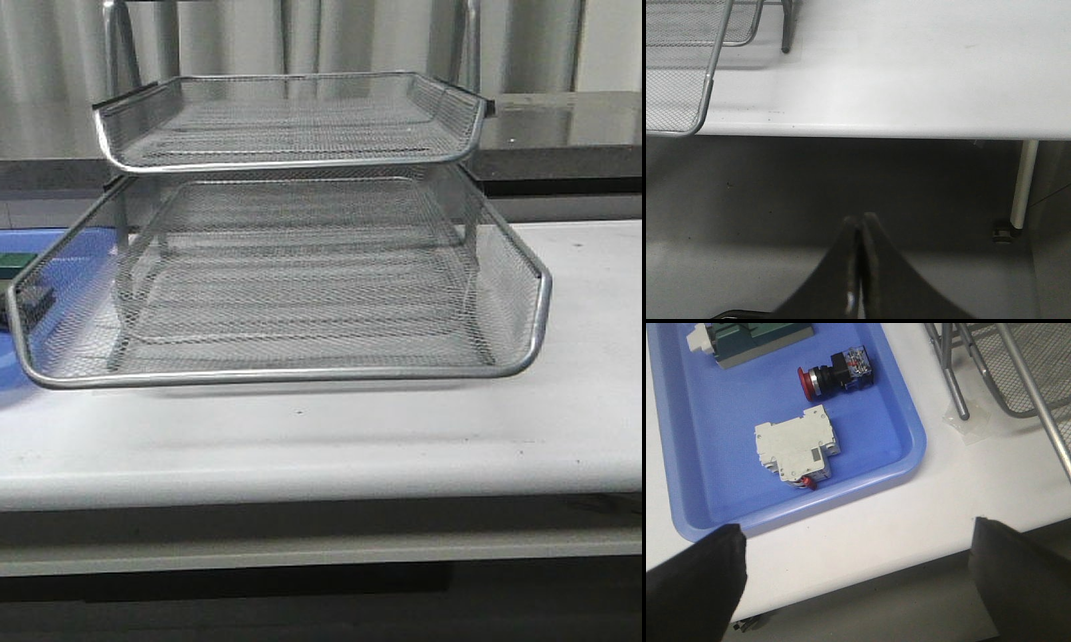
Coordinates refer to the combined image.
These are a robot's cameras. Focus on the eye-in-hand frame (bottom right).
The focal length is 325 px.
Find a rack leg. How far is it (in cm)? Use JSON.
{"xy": [955, 386], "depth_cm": 33.2}
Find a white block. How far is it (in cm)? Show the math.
Location: (795, 449)
Edges: (761, 463), (835, 438)
Span in the image = sqrt((835 - 761)^2 + (463 - 438)^2) = 78 px
Physical span ≈ 7.6 cm
Distance = focal length * physical span / span in the image = 325 * 7.6 / 78 = 31.7 cm
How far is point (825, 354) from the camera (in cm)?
38.2
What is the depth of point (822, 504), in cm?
32.4
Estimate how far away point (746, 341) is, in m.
0.37
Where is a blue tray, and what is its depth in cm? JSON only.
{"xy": [912, 449], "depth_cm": 30.7}
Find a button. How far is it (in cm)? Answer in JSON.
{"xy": [835, 373], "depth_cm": 34.1}
